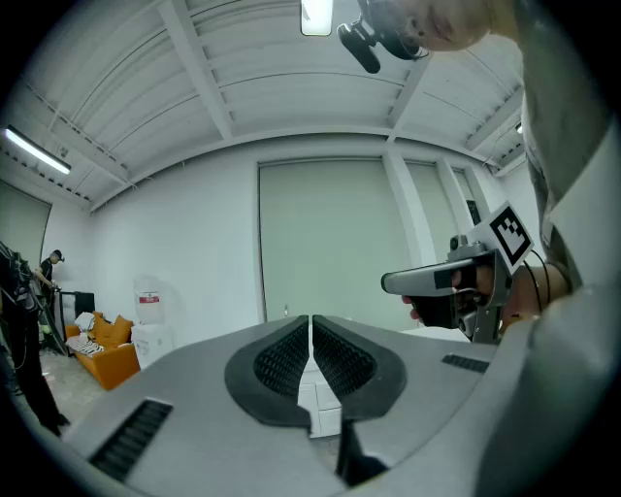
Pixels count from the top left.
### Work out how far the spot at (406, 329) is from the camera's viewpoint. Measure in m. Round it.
around 1.28 m

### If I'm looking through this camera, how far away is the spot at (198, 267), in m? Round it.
around 1.18 m

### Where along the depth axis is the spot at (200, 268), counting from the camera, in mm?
around 1179 mm

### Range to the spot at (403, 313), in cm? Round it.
around 132 cm

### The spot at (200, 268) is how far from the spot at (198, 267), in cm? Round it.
around 3 cm

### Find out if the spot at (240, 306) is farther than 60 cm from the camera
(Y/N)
Y

